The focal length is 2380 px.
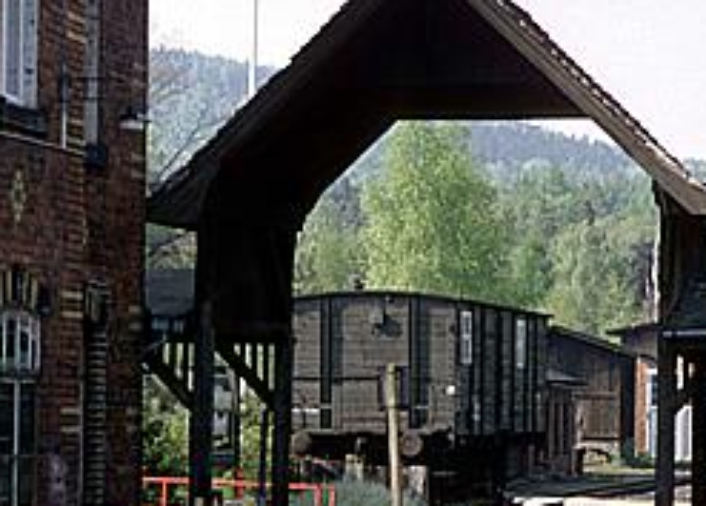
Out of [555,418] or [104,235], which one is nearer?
[104,235]

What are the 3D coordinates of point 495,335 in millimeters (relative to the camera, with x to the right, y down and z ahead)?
(2813, 1636, 47185)

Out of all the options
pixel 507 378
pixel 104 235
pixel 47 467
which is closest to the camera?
pixel 47 467

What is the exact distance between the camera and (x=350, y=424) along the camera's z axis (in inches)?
1739

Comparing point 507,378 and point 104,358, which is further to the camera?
point 507,378

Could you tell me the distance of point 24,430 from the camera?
728 inches

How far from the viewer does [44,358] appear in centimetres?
1875

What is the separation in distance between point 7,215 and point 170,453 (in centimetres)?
2260

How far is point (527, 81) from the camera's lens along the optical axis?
927 inches

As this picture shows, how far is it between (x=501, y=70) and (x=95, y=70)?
4262mm

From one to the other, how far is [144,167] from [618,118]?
469 centimetres

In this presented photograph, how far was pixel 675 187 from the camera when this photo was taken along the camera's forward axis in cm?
2148

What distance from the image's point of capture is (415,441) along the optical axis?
136 feet

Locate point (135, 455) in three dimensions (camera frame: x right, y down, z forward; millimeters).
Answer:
(-2090, 1955, 22865)

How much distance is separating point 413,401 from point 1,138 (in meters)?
26.3

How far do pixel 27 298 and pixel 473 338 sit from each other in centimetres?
2760

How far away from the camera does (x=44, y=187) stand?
18707mm

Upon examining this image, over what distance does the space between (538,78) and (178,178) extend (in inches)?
144

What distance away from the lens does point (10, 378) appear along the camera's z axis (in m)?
18.1

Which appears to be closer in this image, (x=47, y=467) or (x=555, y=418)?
(x=47, y=467)

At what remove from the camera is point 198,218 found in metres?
23.3

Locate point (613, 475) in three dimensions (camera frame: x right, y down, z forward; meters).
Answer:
(7.46, 6.41, 68.88)

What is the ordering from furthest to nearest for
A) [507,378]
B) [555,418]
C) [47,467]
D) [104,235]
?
[555,418]
[507,378]
[104,235]
[47,467]
